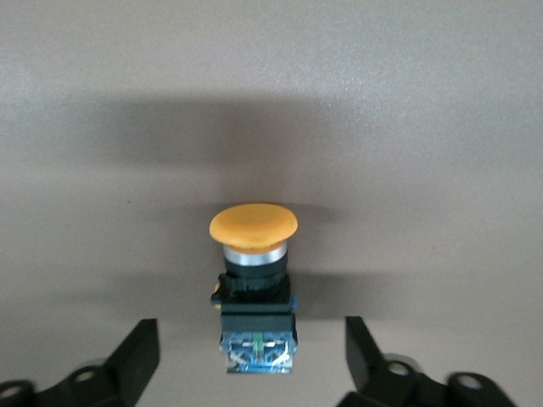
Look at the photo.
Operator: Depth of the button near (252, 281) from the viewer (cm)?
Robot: 15 centimeters
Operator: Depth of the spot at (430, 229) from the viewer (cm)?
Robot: 17 centimeters
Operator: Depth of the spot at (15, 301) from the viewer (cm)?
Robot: 18 centimeters
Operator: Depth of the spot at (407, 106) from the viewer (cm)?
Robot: 15 centimeters
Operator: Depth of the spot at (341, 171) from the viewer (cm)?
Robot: 16 centimeters
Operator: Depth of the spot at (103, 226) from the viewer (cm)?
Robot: 17 centimeters
